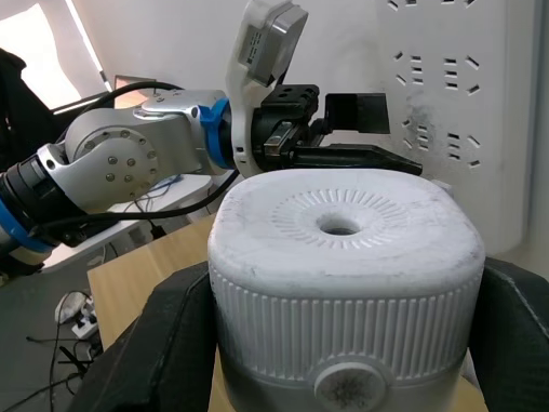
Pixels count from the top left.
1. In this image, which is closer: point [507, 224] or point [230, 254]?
point [230, 254]
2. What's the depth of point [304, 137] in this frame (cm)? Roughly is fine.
27
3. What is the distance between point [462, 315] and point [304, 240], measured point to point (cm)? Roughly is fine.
3
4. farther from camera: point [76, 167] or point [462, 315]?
point [76, 167]
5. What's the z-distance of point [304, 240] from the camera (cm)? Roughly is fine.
8
